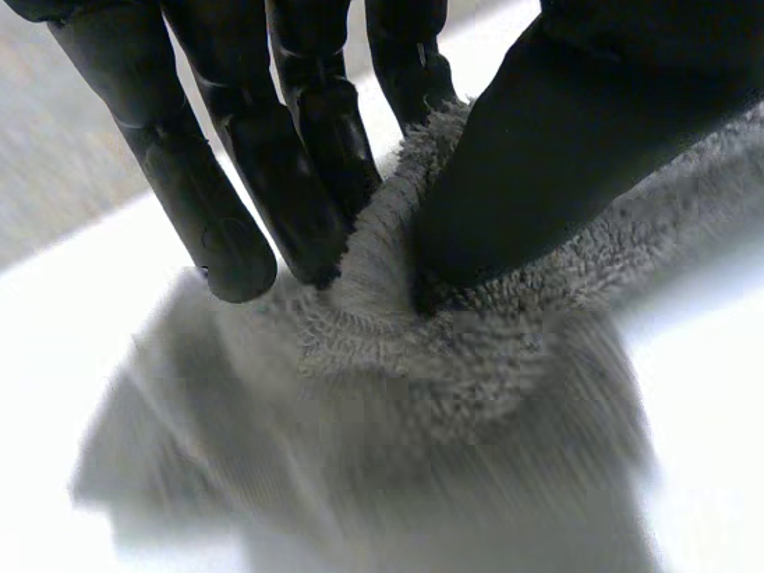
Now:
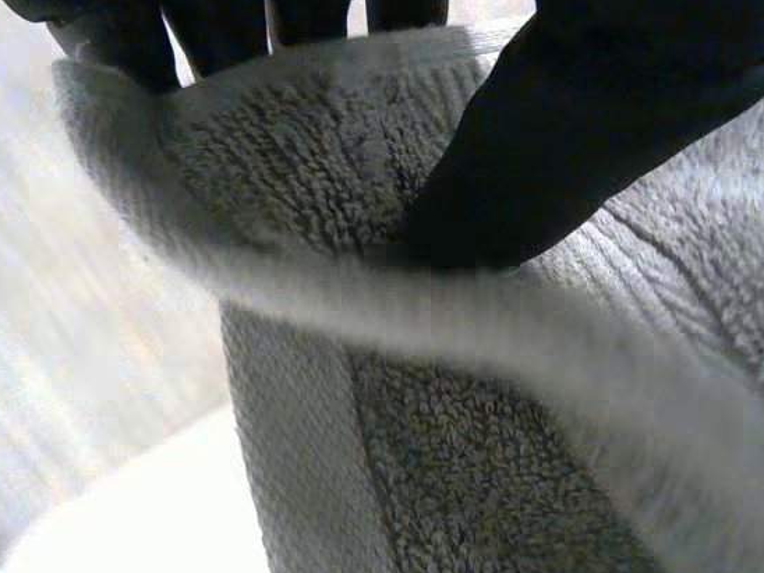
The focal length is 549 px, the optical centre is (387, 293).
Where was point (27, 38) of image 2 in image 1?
out of view
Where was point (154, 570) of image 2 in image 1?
[14, 323]
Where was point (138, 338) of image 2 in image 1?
[4, 51]
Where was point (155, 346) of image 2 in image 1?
[30, 67]
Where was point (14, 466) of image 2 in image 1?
out of view
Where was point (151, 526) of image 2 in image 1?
[27, 287]
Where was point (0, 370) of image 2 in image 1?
out of view
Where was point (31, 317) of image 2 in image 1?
out of view
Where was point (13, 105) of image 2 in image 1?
out of view
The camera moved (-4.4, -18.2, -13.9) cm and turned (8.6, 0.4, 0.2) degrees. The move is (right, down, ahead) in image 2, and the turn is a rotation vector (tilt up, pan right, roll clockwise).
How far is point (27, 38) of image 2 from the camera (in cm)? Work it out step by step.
Same point in image 1: out of view, so can't triangulate
Depth ~ 50.8 cm
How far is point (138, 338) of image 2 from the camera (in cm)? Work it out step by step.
Same point in image 1: (4, 51)
Lens distortion: small
Without the rotation = (4, 51) rotated by (-8.6, -0.4, -0.2) degrees = (18, 144)
Shift in y = 144 - 338 = -194 px
Pixels from centre = 144 - 293 = -149 px
Depth = (focal length * move down - pixels from centre * move ahead) / shift = (549 * (-18.2) - (-149) * (-13.9)) / (-194) = (-9991.8 - 2071.1) / (-194) = -12062.9 / (-194) = 62.2 cm
